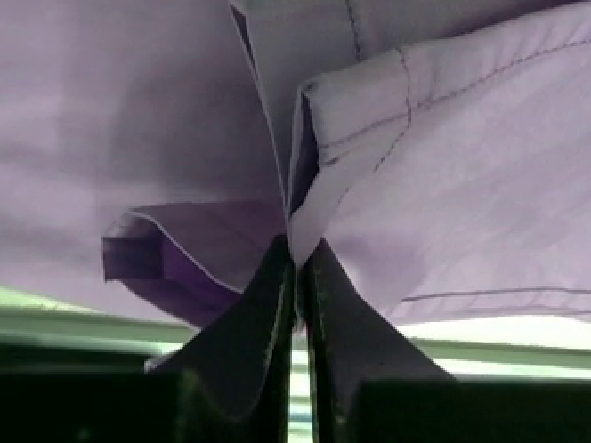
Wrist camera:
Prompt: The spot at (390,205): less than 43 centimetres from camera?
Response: Yes.

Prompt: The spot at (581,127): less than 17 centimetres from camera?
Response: No.

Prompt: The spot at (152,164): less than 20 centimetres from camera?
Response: No.

